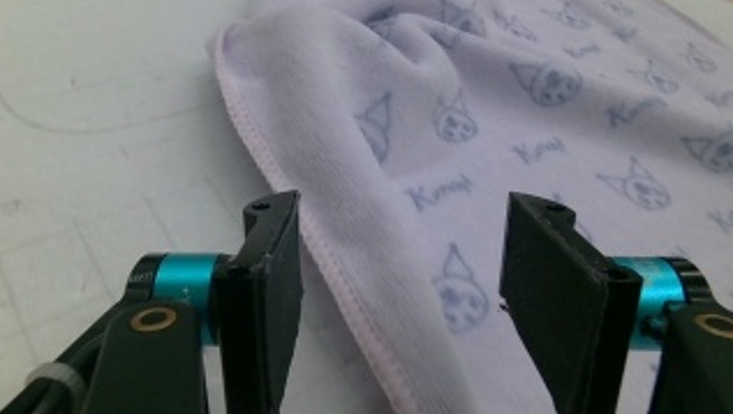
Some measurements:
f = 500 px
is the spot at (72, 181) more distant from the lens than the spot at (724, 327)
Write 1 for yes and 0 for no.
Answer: 1
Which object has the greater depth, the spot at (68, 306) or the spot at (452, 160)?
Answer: spot at (452, 160)
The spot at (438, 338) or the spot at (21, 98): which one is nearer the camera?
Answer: spot at (438, 338)
